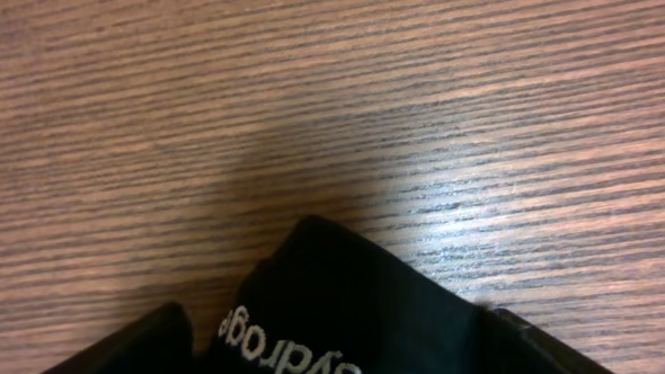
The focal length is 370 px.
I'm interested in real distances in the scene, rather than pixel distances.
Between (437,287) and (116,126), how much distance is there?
0.11 meters

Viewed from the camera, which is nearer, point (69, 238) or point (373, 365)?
point (373, 365)

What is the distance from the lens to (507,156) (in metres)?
0.10

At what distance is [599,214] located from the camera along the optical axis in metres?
0.10

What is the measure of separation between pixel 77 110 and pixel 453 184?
12.1cm

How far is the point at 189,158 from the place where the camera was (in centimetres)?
11.4

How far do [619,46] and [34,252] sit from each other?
0.619 feet

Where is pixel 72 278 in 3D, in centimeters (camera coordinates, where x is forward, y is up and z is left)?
(11.3, -2.8, 8.0)

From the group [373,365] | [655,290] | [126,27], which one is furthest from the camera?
[126,27]

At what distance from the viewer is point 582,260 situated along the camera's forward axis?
0.327 feet

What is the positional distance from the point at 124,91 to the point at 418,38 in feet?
0.31

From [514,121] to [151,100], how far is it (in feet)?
0.37

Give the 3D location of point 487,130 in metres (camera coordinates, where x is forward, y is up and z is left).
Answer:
(0.107, 0.017, -0.045)

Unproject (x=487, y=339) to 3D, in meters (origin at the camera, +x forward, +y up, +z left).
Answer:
(0.093, -0.040, -0.040)

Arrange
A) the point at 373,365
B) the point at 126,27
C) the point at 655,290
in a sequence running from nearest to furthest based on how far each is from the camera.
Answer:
the point at 373,365 → the point at 655,290 → the point at 126,27

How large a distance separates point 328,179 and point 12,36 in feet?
0.39

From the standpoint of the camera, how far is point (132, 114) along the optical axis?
0.387 feet

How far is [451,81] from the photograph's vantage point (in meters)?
0.11

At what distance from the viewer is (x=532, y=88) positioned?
107mm

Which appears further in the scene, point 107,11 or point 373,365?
point 107,11

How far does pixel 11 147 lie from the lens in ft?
0.40

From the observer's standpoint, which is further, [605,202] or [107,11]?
[107,11]

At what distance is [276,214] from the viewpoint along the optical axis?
0.11 m
